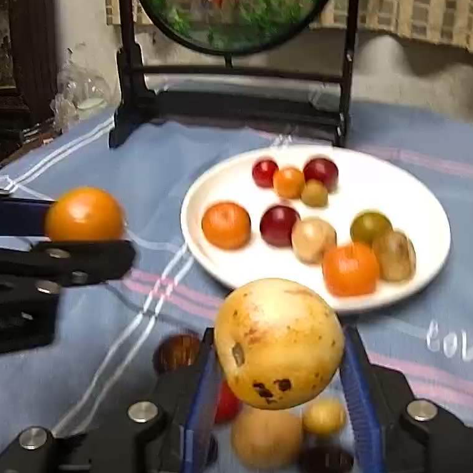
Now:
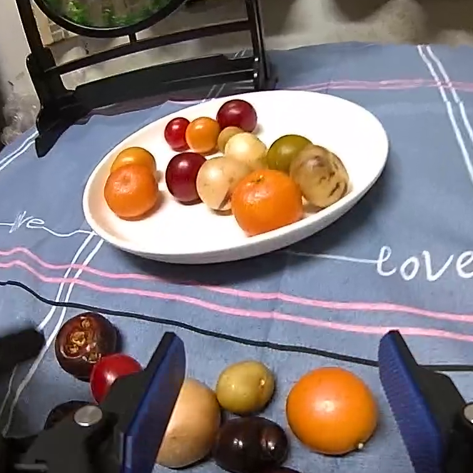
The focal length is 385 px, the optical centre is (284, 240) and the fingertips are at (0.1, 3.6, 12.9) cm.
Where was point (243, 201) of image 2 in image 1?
[336, 266]
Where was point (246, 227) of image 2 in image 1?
[332, 287]
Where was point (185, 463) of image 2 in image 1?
[271, 469]
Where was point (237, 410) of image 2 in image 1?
[317, 433]
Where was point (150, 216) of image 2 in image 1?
[240, 250]
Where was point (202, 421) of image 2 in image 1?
[291, 438]
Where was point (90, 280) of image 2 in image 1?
[181, 299]
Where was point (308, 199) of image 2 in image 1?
[383, 273]
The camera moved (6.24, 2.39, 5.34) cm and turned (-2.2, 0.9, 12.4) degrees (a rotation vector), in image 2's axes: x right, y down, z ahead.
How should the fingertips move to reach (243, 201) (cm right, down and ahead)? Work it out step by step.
Match in image 1: (336, 266)
Lens distortion: small
Corrected for the turn = (336, 266) rotated by (2.2, -0.9, -12.4) degrees = (333, 240)
Parallax in x = 333 - 243 = 90 px
Pixels from centre = 333 - 284 = 49 px
Depth = (focal length * move right - pixels from centre * move ahead) / parallax = (385 * 6.24 - 49 * 5.34) / 90 = (2402.4 - 261.66) / 90 = 2140.74 / 90 = 23.8 cm
Right of the camera = (x - centre x) * depth / focal length = (243 - 284) * 23.8 / 385 = -2.5 cm
Down from the camera = (y - centre y) * depth / focal length = (201 - 240) * 23.8 / 385 = -2.4 cm
From the fingertips = (right, down, depth) - fingertips = (-2.5, -2.4, 23.8) - (0.1, 3.6, 12.9) = (-2.6, -6.0, 10.9) cm
Between the fingers? no
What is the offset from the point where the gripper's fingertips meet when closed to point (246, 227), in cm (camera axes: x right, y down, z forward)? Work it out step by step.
Match in image 1: (332, 287)
Lens distortion: small
Corrected for the turn = (332, 287) rotated by (2.2, -0.9, -12.4) degrees = (333, 261)
Parallax in x = 333 - 246 = 87 px
Pixels from centre = 333 - 284 = 49 px
Depth = (focal length * move right - pixels from centre * move ahead) / parallax = (385 * 6.24 - 49 * 5.34) / 87 = (2402.4 - 261.66) / 87 = 2140.74 / 87 = 24.6 cm
Right of the camera = (x - centre x) * depth / focal length = (246 - 284) * 24.6 / 385 = -2.4 cm
Down from the camera = (y - centre y) * depth / focal length = (227 - 240) * 24.6 / 385 = -0.8 cm
From the fingertips = (right, down, depth) - fingertips = (-2.4, -0.8, 24.6) - (0.1, 3.6, 12.9) = (-2.5, -4.4, 11.7) cm
Between the fingers? no
